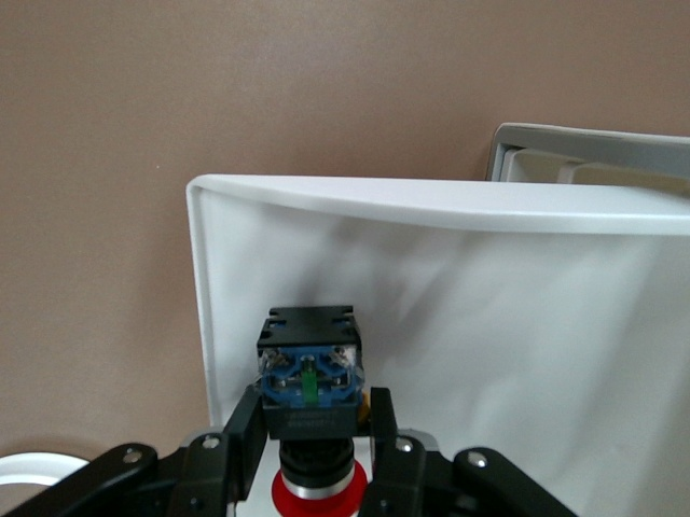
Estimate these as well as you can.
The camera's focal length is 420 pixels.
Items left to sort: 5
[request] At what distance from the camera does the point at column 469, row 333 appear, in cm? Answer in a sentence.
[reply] I'd say 18.3 cm.
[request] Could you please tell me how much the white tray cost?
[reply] Sorry, I can't tell its price.
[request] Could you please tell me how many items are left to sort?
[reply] There are 5 items left to sort.
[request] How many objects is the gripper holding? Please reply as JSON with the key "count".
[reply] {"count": 1}
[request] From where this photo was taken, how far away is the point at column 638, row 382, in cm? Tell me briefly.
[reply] Around 18.8 cm.
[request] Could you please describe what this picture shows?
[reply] A black gripper holds a push-button switch with a black and blue body and a red end, over a white tray on a brown surface.
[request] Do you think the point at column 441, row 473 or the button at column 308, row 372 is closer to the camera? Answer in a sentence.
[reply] The point at column 441, row 473 is closer.
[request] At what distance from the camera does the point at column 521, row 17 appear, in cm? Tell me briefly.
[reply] Close to 26.2 cm.
